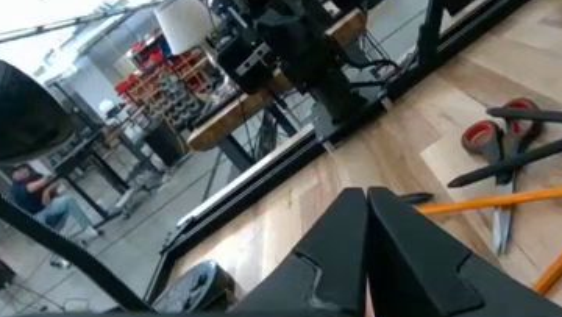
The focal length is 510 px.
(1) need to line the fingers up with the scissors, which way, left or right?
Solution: right
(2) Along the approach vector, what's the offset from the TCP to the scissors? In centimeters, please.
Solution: 33.5 cm
